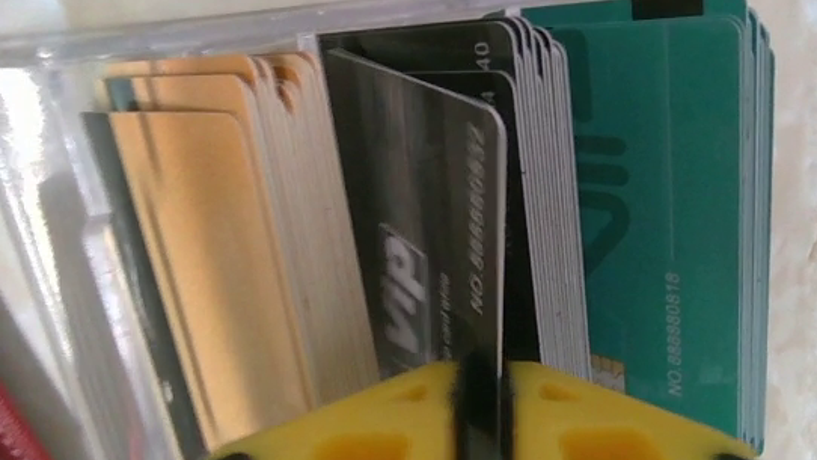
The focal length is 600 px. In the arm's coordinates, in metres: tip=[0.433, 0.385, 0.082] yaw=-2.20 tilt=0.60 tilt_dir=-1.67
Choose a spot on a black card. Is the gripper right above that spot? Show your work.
Black card: pixel (430, 222)
Going straight down, the gripper lands at: (486, 390)
Offset right in the picture: about -0.006 m
Offset up in the picture: about 0.027 m
Picture right, in the arm's axes = (cos(yaw), sin(yaw)) = (cos(-2.20), sin(-2.20)) = (-0.589, -0.808)
Picture up, in the arm's axes = (-sin(yaw), cos(yaw)) = (0.808, -0.589)
Move = offset right * picture right + offset up * picture up = -0.006 * (-0.589, -0.808) + 0.027 * (0.808, -0.589) = (0.025, -0.011) m
New position = tip + move = (0.433, 0.385) + (0.025, -0.011) = (0.458, 0.374) m
Length of the move = sqrt(0.025^2 + (-0.011)^2) = 0.027 m
Lined up (within 0.02 m)? 0.027 >= 0.02, so no
